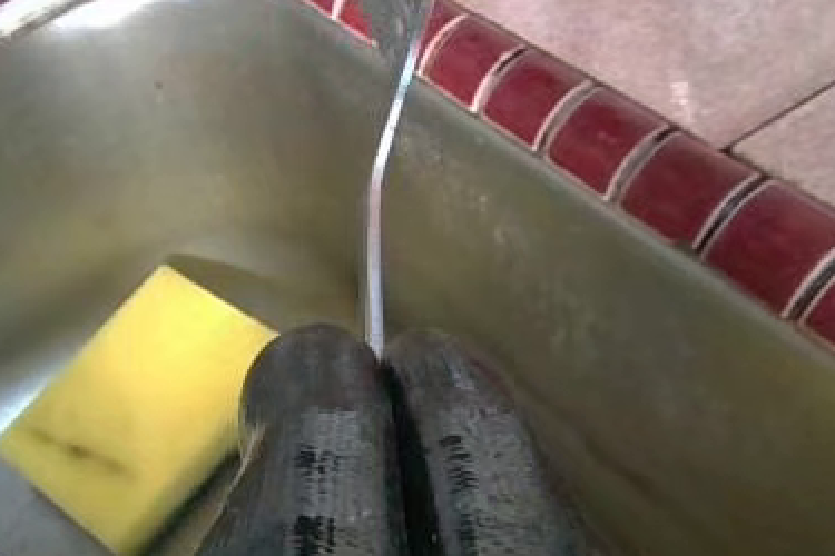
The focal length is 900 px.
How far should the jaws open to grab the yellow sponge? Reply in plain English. 89mm wide.
